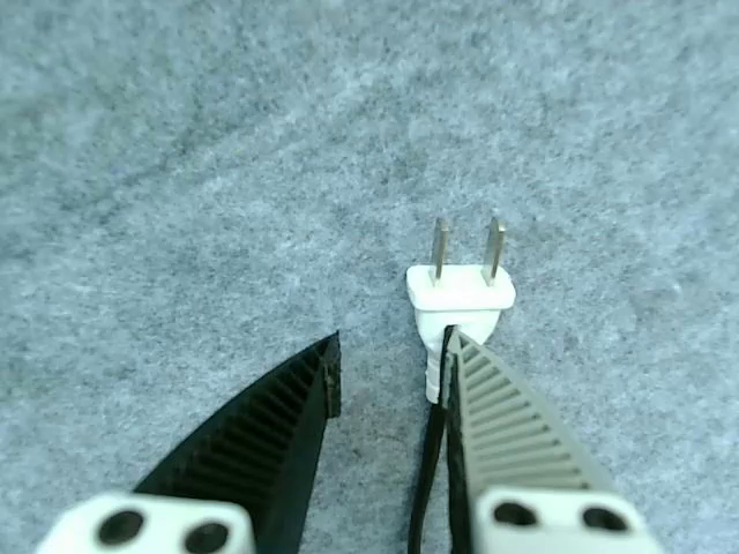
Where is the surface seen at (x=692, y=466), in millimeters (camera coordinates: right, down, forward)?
(105, 61, 169)

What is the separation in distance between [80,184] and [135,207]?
1.1cm

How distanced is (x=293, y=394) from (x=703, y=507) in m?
0.161

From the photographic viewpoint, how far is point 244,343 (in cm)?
12.8

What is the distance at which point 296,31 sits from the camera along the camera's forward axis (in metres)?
0.096

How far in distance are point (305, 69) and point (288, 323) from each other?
58mm

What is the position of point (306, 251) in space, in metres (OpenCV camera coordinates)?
(-0.014, -0.006, 0.117)

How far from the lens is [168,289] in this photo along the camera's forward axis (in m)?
0.119

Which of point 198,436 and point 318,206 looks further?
point 318,206

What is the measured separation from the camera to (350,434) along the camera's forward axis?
0.481ft

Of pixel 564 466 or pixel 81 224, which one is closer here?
pixel 564 466

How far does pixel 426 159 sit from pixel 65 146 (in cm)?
7.1

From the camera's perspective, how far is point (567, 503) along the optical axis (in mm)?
75

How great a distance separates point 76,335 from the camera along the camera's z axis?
0.122 meters

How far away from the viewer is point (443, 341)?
0.406ft

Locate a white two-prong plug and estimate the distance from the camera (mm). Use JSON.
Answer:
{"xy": [461, 296], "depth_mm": 119}

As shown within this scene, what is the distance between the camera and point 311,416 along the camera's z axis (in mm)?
108
